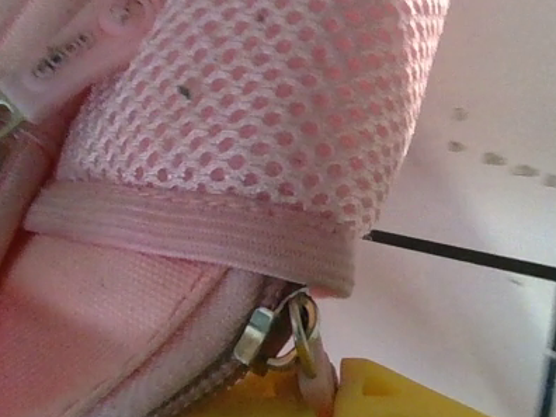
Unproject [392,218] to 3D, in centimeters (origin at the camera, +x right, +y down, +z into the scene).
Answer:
(3.6, 0.3, 17.4)

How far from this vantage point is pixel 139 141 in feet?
0.262

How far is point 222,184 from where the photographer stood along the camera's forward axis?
75 mm

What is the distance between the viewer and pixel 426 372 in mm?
168

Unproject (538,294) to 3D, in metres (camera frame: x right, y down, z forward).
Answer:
(0.072, 0.024, 0.149)

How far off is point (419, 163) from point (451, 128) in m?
0.014

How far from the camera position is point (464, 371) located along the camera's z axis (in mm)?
161

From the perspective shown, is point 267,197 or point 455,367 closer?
point 267,197

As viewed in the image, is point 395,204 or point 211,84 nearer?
point 211,84

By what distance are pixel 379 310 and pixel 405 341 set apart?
0.012 m

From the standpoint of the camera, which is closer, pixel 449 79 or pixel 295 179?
pixel 295 179

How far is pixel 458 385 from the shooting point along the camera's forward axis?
16.3 cm

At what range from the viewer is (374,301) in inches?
7.01

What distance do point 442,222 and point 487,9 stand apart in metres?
0.064

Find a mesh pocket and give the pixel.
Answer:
[305,56]

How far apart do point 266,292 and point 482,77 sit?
0.365 feet

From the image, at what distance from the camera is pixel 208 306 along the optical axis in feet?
0.244

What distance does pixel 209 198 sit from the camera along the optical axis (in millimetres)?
76
